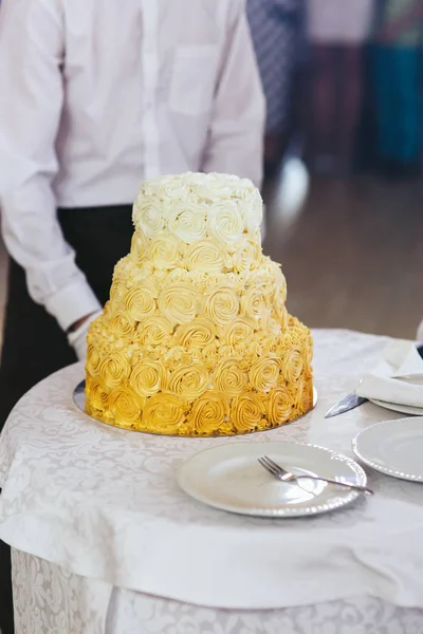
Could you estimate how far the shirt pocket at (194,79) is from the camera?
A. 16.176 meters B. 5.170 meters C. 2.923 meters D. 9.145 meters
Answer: C
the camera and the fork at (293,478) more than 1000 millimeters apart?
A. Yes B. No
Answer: A
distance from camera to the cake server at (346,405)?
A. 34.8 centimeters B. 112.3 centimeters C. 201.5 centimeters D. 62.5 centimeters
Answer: C
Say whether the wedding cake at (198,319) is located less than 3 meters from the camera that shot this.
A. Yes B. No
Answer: A
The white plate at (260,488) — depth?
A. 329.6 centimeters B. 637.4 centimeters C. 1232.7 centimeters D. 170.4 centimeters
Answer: D
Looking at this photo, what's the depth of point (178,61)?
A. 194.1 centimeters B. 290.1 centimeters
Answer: B
